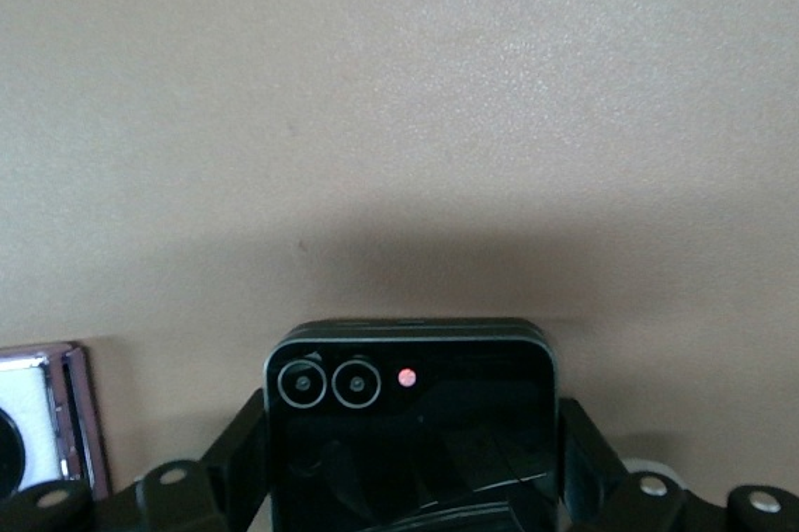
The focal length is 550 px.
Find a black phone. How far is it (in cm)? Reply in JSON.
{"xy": [413, 424], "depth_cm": 13.1}
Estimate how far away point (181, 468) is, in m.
0.112
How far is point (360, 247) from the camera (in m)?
0.145
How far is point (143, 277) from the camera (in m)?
0.151
